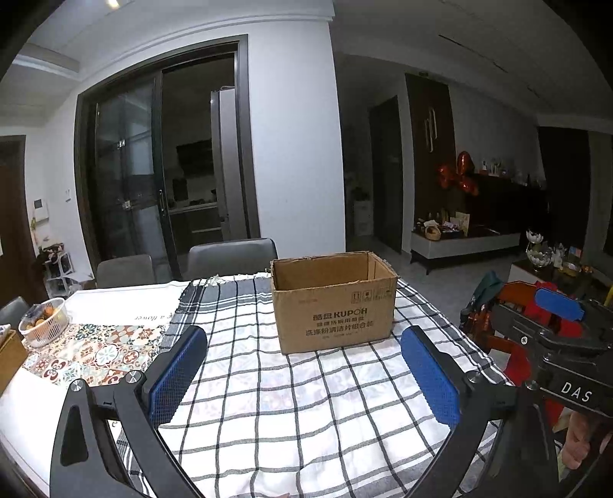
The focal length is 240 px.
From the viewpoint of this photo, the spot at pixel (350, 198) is 369 cm away.
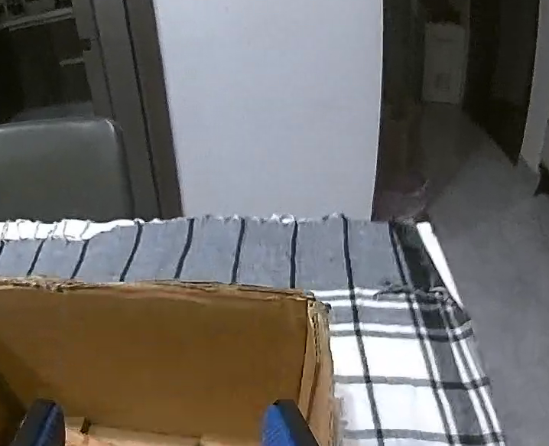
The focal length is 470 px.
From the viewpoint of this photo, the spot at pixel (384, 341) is 41 cm away.
